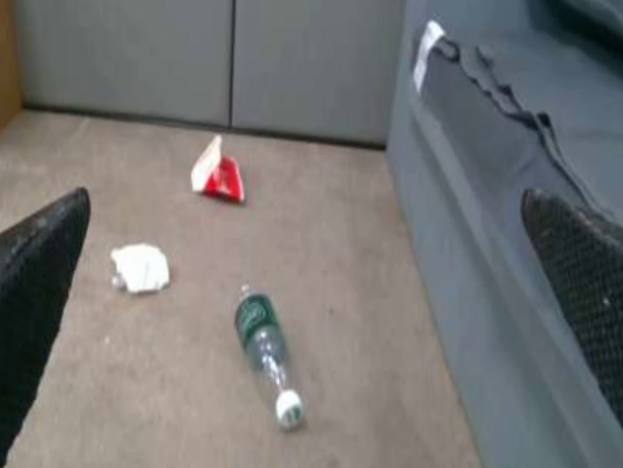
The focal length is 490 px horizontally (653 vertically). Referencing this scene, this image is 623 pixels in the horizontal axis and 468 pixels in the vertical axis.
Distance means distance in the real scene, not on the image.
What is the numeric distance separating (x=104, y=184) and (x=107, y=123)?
30.7 centimetres

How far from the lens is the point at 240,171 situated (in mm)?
1108

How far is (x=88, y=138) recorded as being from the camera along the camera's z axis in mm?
1164

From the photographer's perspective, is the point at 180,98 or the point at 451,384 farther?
the point at 180,98

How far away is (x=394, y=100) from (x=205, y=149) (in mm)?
458

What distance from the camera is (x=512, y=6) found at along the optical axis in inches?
38.37

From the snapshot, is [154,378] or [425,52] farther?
[425,52]

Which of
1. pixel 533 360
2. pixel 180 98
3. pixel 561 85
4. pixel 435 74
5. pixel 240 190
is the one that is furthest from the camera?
pixel 180 98

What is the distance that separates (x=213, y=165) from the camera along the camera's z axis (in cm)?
103.6

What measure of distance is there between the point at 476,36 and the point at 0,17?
106.2cm

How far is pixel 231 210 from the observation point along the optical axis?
0.972m

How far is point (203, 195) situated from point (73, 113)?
529 millimetres

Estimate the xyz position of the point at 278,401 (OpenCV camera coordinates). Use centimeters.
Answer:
(-4.2, 15.0, 59.5)

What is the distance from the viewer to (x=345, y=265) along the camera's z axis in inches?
34.26

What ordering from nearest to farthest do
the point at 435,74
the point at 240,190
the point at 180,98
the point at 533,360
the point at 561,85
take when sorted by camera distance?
the point at 533,360 → the point at 561,85 → the point at 435,74 → the point at 240,190 → the point at 180,98

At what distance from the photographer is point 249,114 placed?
127.6 centimetres

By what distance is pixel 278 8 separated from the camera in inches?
45.95

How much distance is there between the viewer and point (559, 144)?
46.8cm

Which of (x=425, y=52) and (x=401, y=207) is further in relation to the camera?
(x=401, y=207)

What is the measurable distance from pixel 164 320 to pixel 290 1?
0.704m

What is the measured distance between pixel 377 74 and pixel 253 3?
13.13 inches

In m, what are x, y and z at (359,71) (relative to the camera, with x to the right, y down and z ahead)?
(0.115, -0.304, 1.222)

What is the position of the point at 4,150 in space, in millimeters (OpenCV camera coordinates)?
(-717, -145, 1067)
